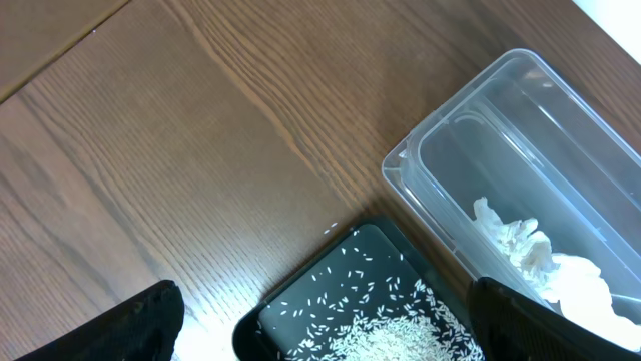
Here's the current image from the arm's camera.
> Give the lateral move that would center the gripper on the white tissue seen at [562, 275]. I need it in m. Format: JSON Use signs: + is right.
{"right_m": 0.222}
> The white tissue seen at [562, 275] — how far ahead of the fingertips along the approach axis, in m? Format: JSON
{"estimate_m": 0.159}
